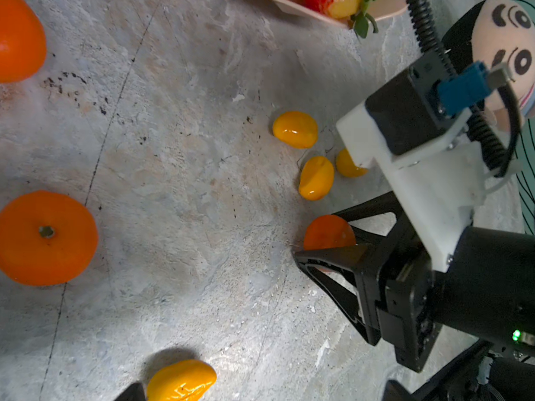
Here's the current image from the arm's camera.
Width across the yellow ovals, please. 2.7 cm
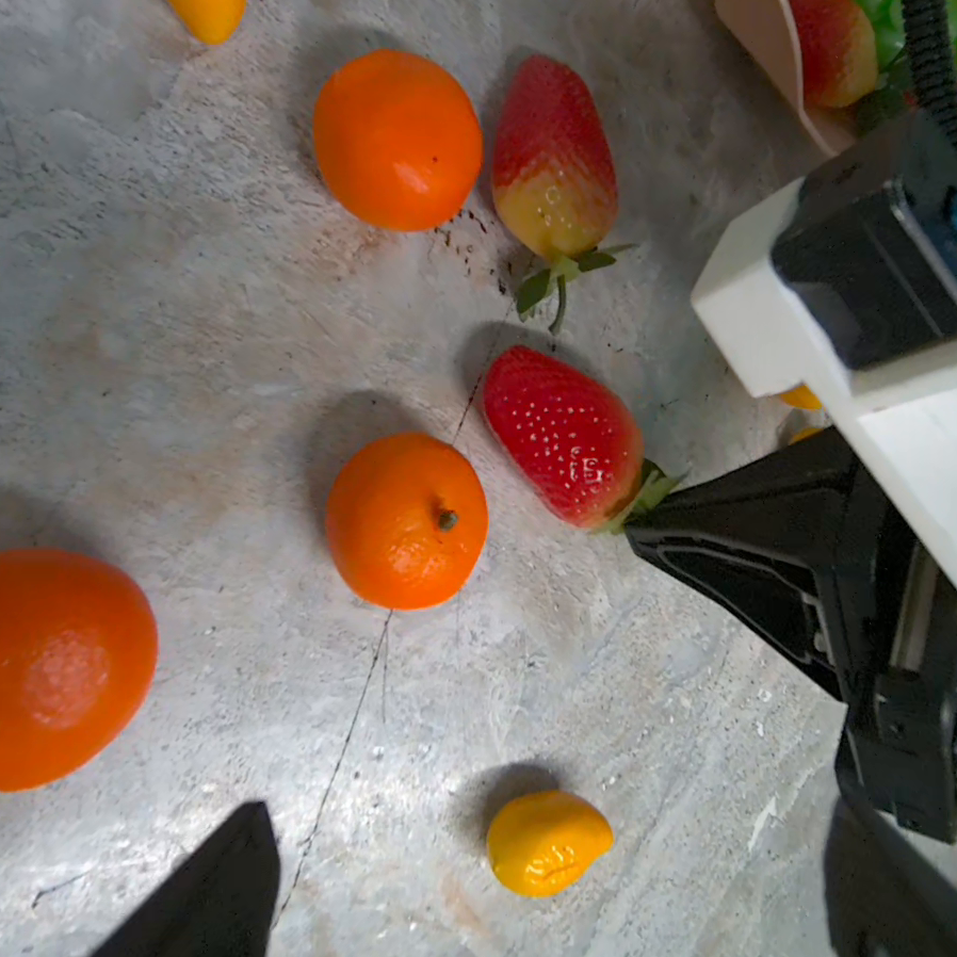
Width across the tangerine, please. 4.1 cm
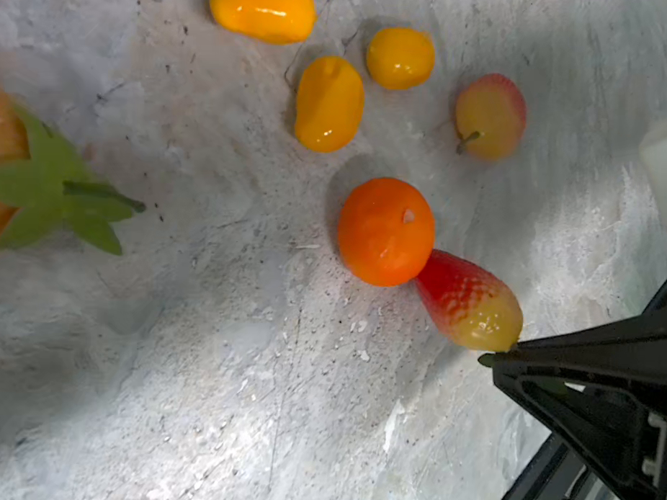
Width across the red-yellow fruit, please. 3.9 cm
